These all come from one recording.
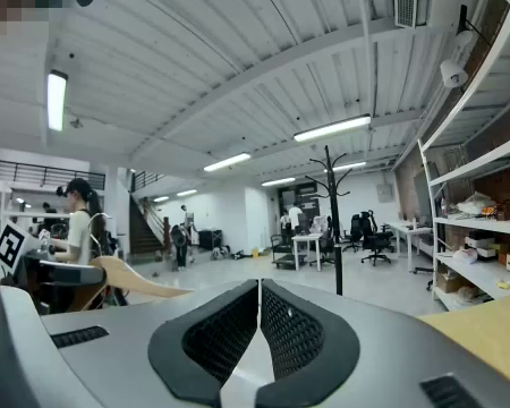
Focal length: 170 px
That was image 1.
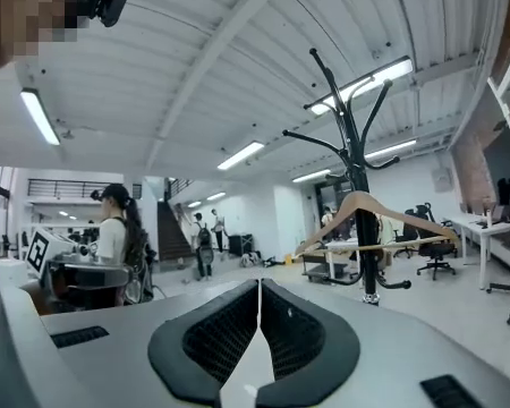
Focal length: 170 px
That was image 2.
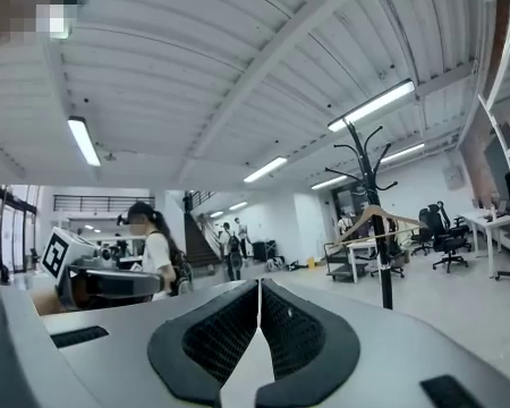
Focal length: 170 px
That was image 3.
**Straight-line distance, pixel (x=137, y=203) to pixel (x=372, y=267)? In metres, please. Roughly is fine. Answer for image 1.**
6.9 m

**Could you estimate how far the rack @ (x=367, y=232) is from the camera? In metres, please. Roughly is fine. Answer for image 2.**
0.4 m

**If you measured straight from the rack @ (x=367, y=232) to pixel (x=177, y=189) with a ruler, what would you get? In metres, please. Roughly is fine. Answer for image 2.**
5.7 m

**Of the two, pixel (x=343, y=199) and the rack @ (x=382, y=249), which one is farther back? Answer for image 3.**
pixel (x=343, y=199)

